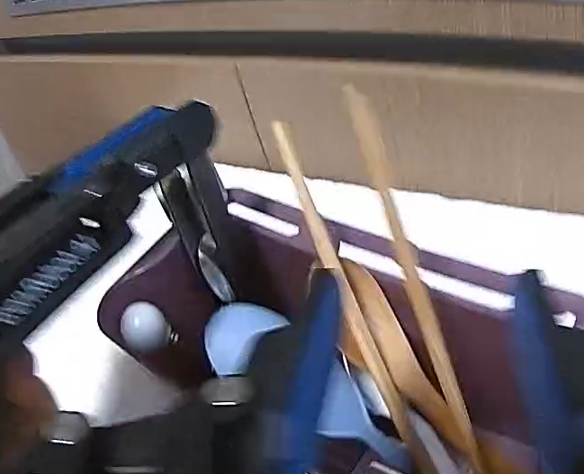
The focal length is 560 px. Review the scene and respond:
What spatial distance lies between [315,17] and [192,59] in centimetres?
13.3

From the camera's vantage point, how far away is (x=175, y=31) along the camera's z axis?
1.277 ft

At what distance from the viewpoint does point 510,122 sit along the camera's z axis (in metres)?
0.301

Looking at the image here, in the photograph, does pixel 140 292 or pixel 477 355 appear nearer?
pixel 477 355

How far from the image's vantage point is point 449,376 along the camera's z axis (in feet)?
0.614

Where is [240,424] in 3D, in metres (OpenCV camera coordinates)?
(-0.010, 0.031, 0.090)

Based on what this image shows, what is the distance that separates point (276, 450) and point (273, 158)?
36.3cm

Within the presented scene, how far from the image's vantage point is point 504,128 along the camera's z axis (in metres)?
0.306

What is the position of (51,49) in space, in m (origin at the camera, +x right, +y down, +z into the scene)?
(-0.262, -0.180, 0.523)

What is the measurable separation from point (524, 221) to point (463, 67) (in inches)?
4.31

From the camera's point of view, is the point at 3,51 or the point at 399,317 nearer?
the point at 399,317

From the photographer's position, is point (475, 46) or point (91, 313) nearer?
point (475, 46)

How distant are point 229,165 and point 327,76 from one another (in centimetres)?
14.1

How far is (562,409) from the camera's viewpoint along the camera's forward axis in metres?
0.083

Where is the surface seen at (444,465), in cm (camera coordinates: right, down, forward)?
(5.3, 8.9, 19.5)

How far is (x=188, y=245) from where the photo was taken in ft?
0.821

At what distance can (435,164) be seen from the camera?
1.167 feet

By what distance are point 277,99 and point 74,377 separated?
0.241 metres

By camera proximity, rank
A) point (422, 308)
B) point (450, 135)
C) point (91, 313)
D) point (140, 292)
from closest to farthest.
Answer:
point (422, 308) → point (140, 292) → point (450, 135) → point (91, 313)

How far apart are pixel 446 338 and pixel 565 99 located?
6.50 inches

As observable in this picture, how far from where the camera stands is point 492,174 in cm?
33.6

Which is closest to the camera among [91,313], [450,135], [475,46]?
[475,46]

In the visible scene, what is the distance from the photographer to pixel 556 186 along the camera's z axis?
1.037 ft
